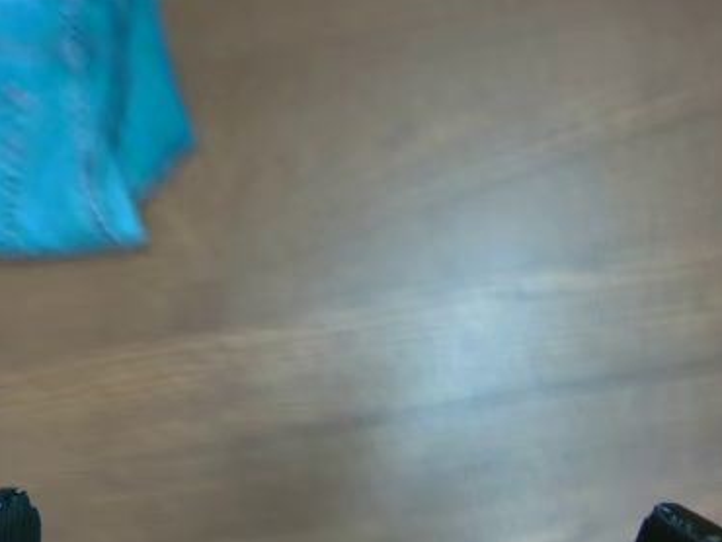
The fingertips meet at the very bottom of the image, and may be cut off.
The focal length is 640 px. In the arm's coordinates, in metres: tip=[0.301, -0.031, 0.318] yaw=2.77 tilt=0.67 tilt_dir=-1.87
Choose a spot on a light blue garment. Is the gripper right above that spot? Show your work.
Light blue garment: pixel (8, 127)
Spot straight below the gripper: (369, 456)
Gap right in the image ≈ -0.243 m
Gap up in the image ≈ 0.214 m
Image right, in the arm's axes = (cos(yaw), sin(yaw)) = (cos(2.77), sin(2.77)) = (-0.932, 0.363)
Image up, in the arm's axes = (-sin(yaw), cos(yaw)) = (-0.363, -0.932)
Move = gap right × image right + gap up × image up = -0.243 × (-0.932, 0.363) + 0.214 × (-0.363, -0.932) = (0.149, -0.288) m
Target = tip + move = (0.301, -0.031) + (0.149, -0.288) = (0.450, -0.319) m
Distance to move = √(0.149² + (-0.288)²) = 0.324 m
Lined up (within 0.02 m)? 0.324 ≥ 0.02, so no
